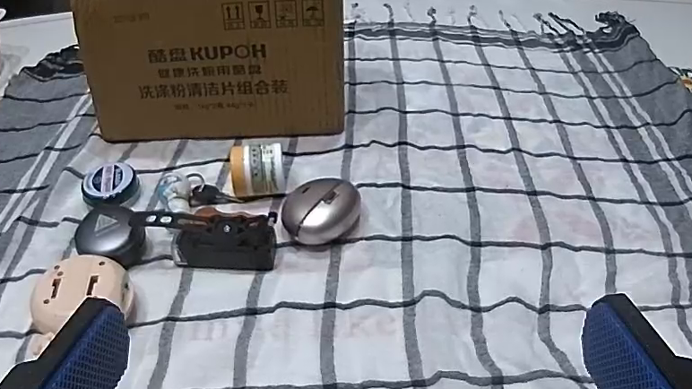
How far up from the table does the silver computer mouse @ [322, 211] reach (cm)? 3.0 cm
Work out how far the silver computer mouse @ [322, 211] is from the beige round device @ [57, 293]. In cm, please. 18.4 cm
